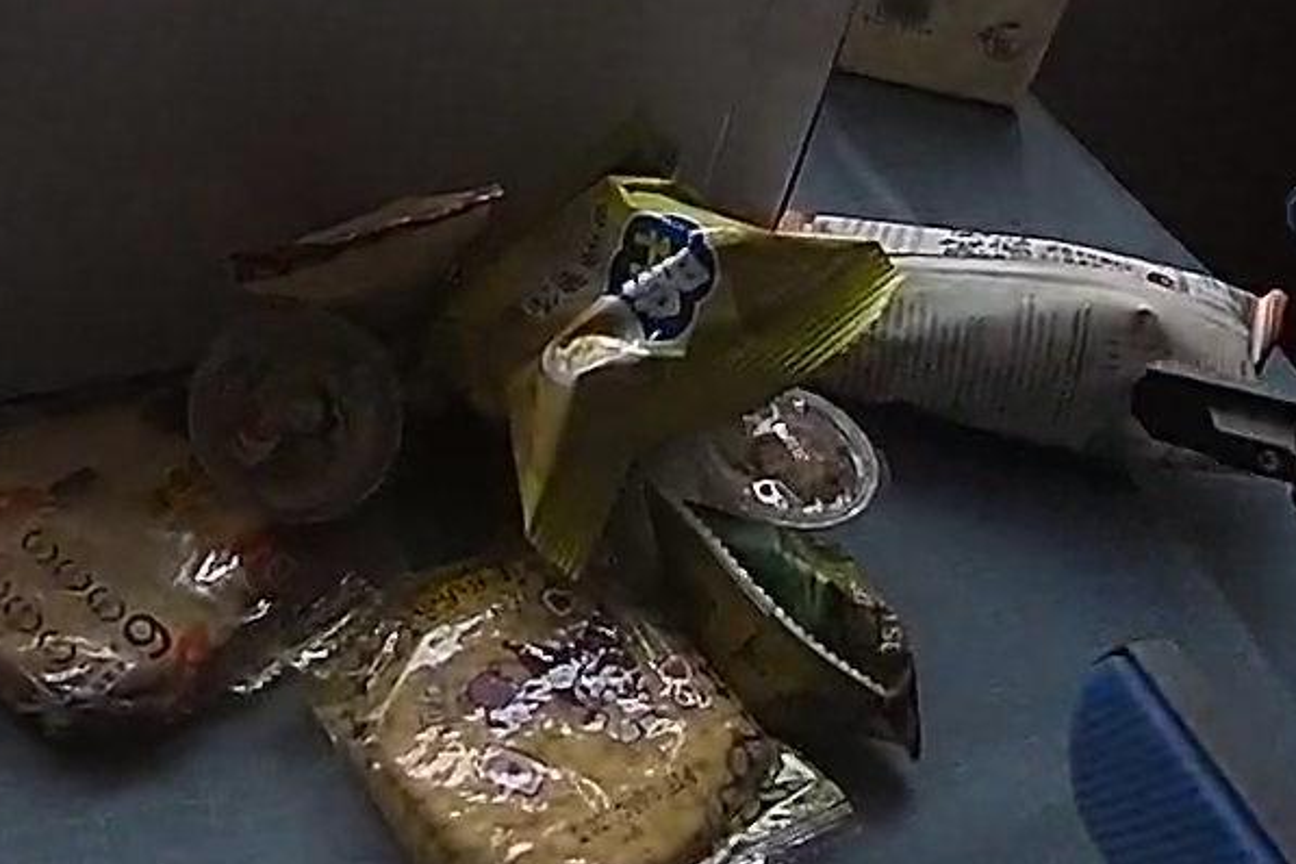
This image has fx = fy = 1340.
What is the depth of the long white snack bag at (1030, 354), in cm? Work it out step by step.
True span ≈ 5.8 cm
Opposite edges: (1014, 439), (1054, 239)
Span in the image = sqrt((1054 - 1014)^2 + (439 - 239)^2) = 204 px
Distance = focal length * true span / span in the image = 1340 * 5.8 / 204 = 38.1 cm
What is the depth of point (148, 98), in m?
0.279
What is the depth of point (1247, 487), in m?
0.383
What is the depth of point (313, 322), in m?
0.296
